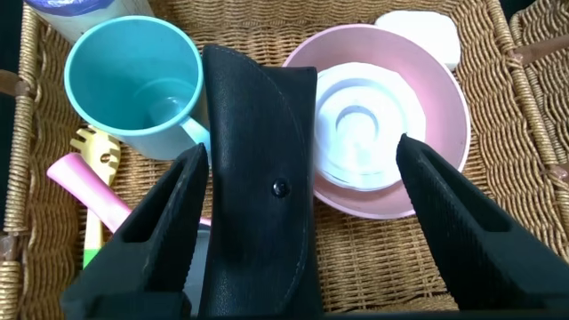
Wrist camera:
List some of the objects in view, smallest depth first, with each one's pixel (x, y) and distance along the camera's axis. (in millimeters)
1. black leather case: [261, 260]; 112 mm
2. pink handled utensil: [70, 171]; 169 mm
3. pink bowl: [442, 100]; 222 mm
4. teal mug: [138, 80]; 228 mm
5. white object: [363, 110]; 241 mm
6. yellow spaghetti spoon: [101, 151]; 241 mm
7. wicker basket: [364, 265]; 254 mm
8. white object: [436, 33]; 290 mm

